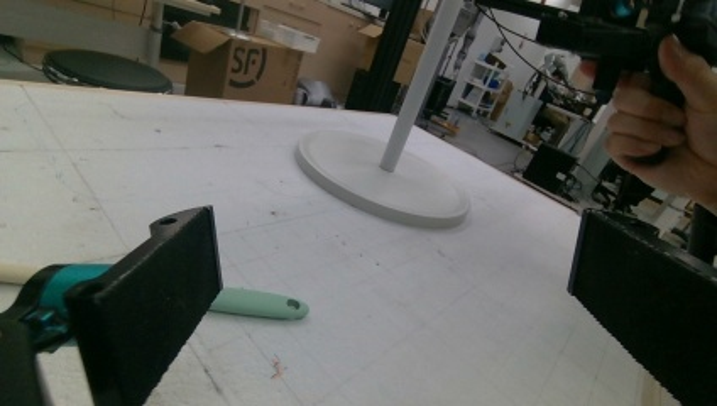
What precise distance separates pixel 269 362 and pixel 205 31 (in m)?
1.801

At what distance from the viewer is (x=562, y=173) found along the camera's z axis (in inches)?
111.06

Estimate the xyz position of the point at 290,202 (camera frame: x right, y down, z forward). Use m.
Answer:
(-0.058, 0.000, 0.310)

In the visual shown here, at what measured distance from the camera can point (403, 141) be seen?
0.407 m

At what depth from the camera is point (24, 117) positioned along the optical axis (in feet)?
0.934

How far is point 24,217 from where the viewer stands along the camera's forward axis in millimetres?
198

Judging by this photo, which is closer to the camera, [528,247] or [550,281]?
[550,281]

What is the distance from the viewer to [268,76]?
6.153 feet

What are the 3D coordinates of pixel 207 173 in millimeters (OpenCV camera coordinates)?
(-126, -24, 304)

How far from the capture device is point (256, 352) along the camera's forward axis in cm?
17.4

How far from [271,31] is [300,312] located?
2.097 meters

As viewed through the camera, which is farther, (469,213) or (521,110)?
(521,110)

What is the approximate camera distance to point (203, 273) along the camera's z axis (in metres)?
0.087

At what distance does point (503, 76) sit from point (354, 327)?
4.639 meters

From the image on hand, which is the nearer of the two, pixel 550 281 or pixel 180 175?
pixel 180 175

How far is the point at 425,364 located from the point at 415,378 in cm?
1.3

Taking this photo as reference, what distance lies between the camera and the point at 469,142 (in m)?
3.552
